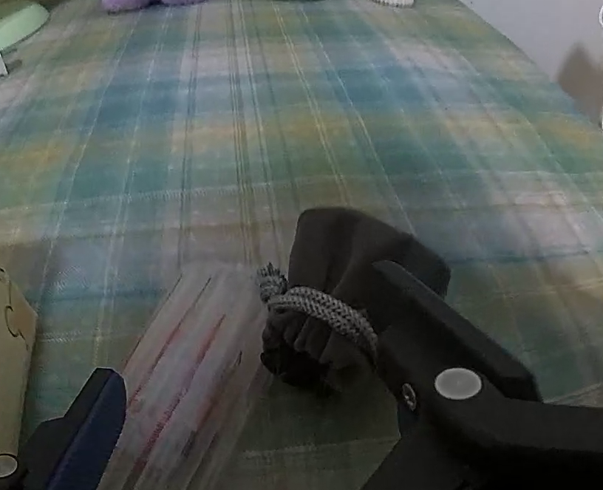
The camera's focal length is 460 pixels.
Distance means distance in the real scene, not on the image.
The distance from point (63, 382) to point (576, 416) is 15.7 cm.
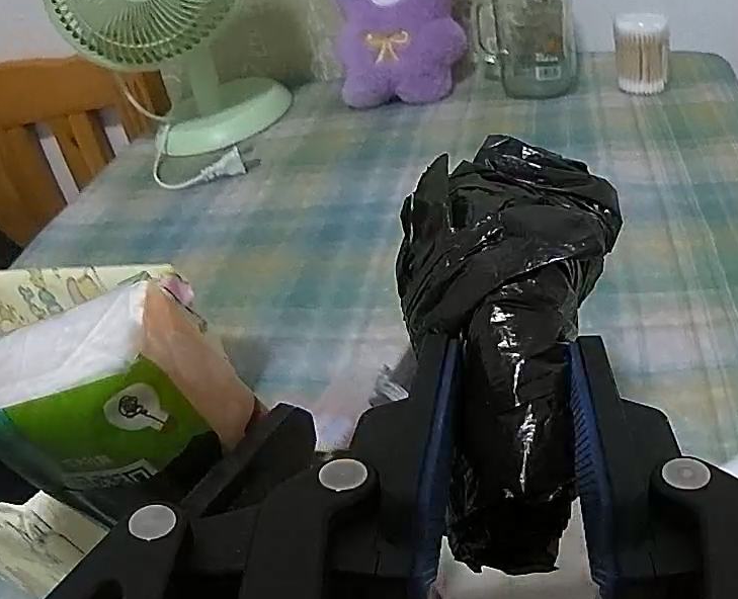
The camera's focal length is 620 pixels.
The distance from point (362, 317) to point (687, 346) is 19.6 cm.
